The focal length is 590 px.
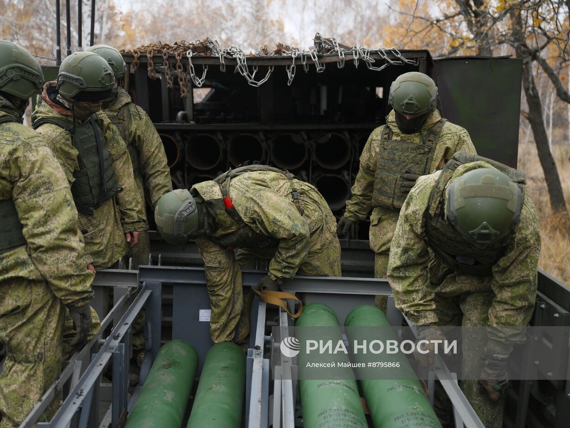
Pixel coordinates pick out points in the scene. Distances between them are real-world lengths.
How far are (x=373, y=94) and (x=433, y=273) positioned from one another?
378cm

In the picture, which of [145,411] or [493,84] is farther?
[493,84]

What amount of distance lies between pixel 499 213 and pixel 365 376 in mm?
941

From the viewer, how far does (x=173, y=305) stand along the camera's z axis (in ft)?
12.1

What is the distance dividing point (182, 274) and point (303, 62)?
1.98 meters

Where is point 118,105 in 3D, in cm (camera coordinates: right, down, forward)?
(-112, -73, 398)

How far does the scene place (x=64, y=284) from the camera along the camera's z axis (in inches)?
98.8

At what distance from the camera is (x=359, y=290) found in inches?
137

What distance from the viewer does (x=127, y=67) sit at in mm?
4777

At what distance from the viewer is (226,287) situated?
346 centimetres

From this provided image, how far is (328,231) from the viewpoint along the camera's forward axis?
3884 millimetres

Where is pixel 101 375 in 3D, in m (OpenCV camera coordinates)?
(-0.82, 0.72, 2.62)

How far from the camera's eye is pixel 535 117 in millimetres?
8678

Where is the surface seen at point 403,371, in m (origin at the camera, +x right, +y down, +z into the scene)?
(0.52, 0.69, 2.62)

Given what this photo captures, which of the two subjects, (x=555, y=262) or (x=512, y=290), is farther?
(x=555, y=262)

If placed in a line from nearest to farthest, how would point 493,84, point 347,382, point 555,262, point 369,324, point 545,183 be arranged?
point 347,382
point 369,324
point 493,84
point 555,262
point 545,183

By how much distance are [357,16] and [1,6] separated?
27.2m

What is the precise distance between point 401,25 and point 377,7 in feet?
98.1

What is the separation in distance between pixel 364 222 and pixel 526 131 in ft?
75.3

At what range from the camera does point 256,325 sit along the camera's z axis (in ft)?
10.9

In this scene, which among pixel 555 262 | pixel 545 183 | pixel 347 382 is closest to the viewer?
pixel 347 382

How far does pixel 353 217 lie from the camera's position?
14.5 ft

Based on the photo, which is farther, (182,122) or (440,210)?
(182,122)
